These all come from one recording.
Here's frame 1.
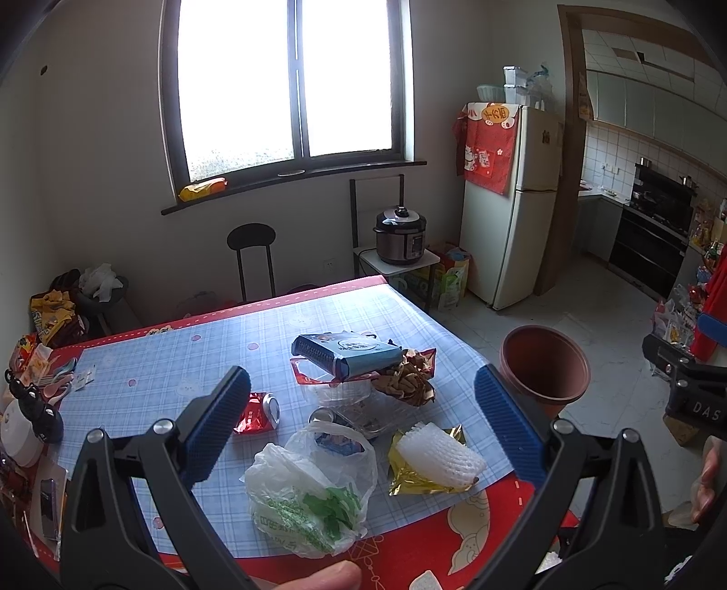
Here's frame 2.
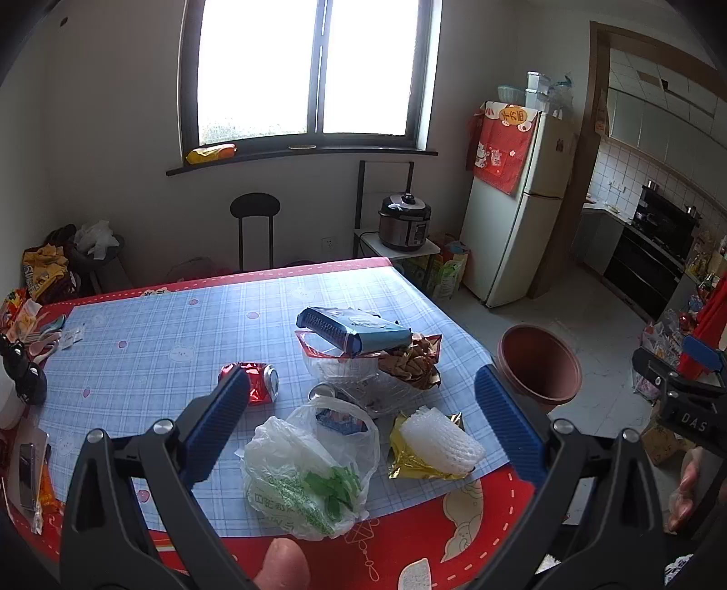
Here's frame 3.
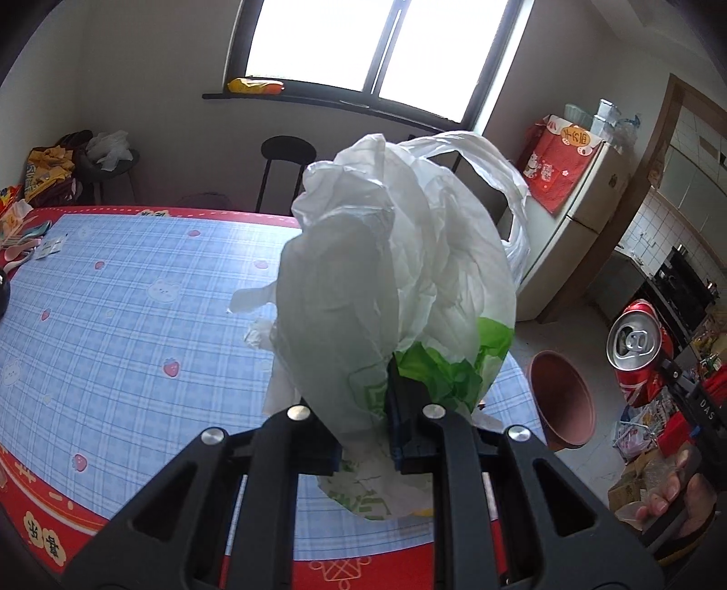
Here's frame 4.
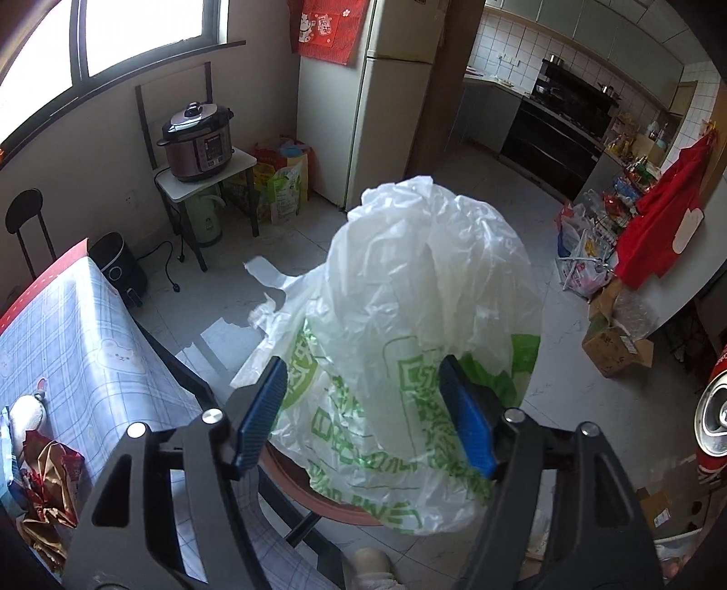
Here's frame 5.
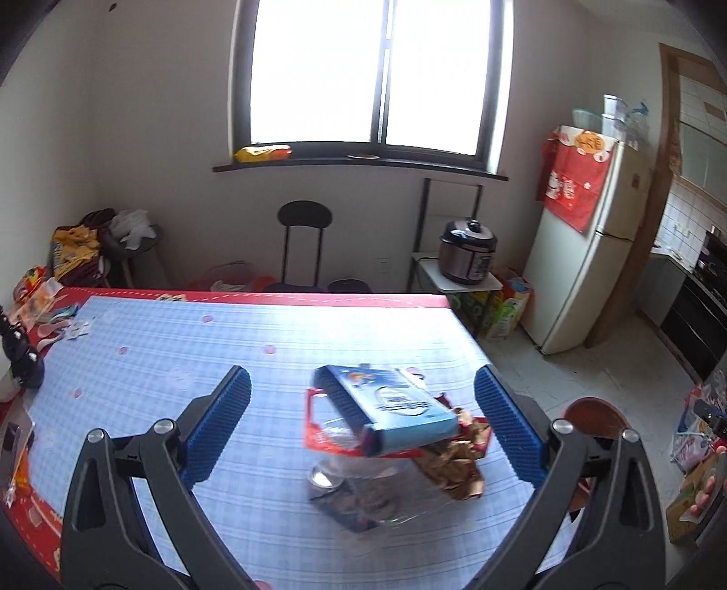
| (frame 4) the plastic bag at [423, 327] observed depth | 10.7 cm. |
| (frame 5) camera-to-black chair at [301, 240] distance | 140.0 cm. |
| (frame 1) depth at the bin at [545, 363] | 66.9 cm. |
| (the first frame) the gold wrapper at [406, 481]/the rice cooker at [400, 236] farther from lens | The rice cooker. |
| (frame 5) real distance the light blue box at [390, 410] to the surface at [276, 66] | 146.8 cm. |
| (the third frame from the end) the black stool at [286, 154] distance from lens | 105.4 cm. |
